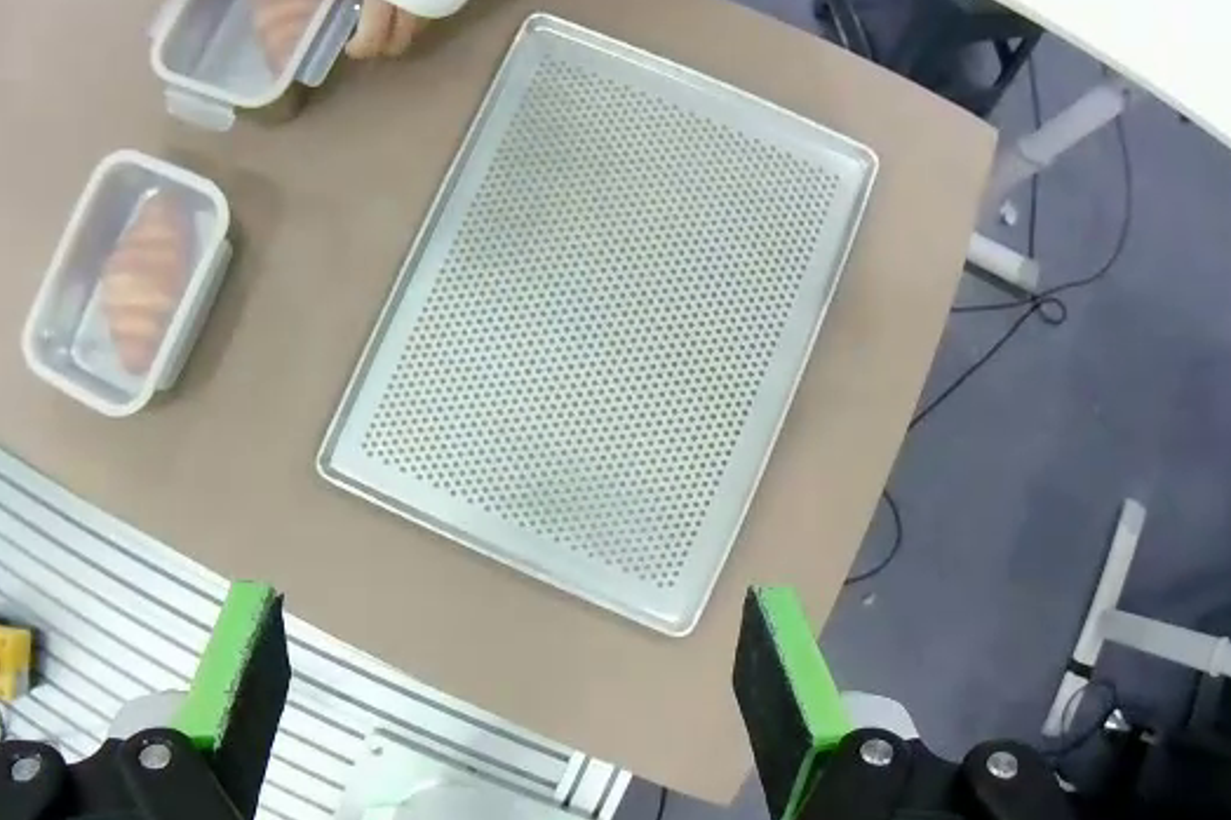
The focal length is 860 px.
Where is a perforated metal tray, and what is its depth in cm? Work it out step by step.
Location: (609, 323)
Endpoints: (497, 561), (713, 81)
Apparent size = sqrt((713 - 497)^2 + (561 - 81)^2) = 526 px
Physical size: about 40.9 cm
Distance = focal length * physical size / apparent size = 860 * 40.9 / 526 = 66.9 cm
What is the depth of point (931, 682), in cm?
141.8
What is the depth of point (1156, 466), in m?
1.427
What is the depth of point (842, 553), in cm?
60.7
